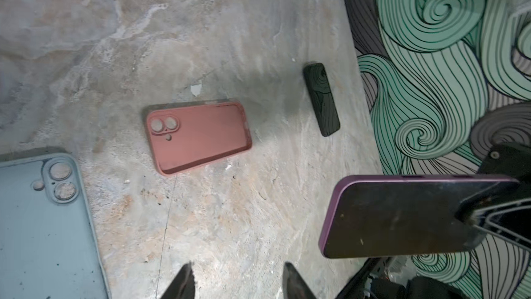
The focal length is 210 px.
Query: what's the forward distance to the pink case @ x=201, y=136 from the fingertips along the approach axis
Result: About 204 mm.
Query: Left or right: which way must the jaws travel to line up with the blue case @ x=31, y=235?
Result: Left.
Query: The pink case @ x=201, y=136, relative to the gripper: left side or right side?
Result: Left.
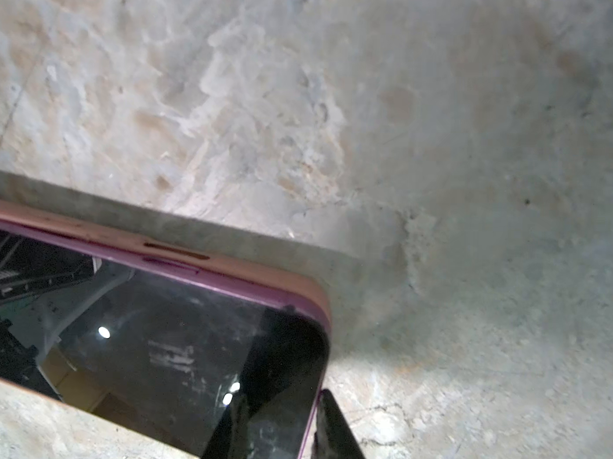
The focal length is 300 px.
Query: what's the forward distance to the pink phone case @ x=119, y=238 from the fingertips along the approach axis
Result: About 24 mm.
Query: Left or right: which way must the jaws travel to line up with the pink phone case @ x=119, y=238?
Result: Left.
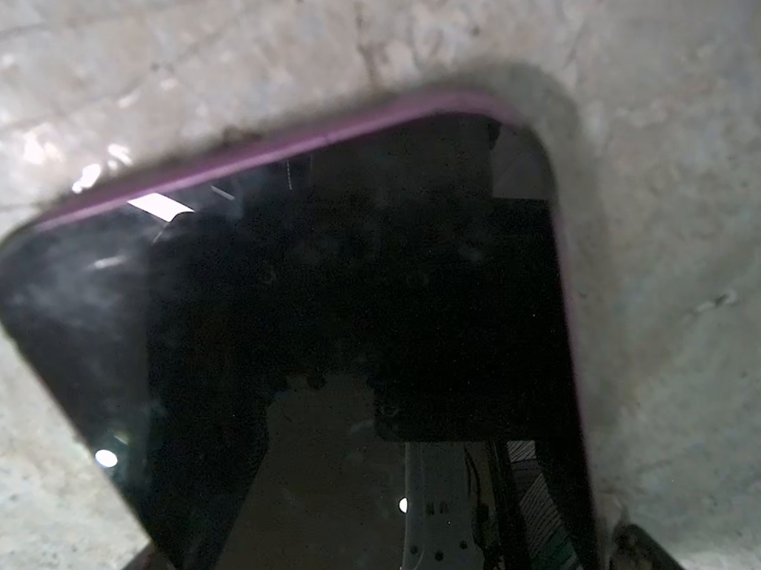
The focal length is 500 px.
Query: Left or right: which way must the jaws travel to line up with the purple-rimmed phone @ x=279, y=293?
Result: Left.
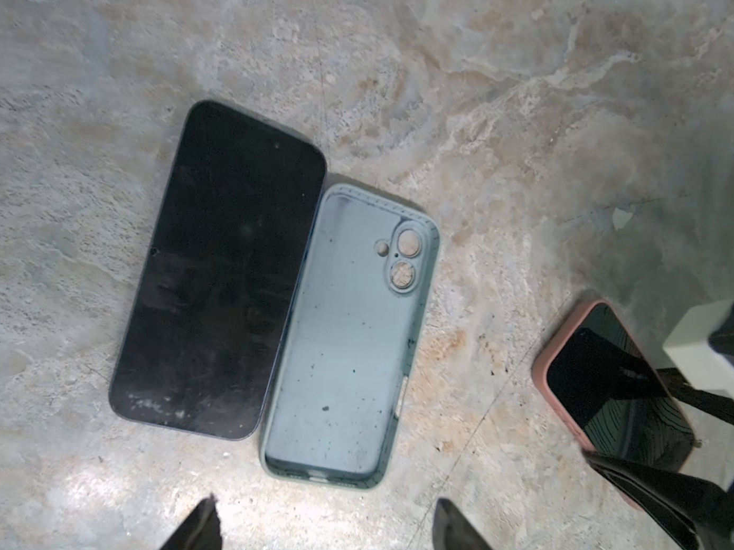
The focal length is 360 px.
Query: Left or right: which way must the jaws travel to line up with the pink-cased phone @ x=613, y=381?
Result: Right.
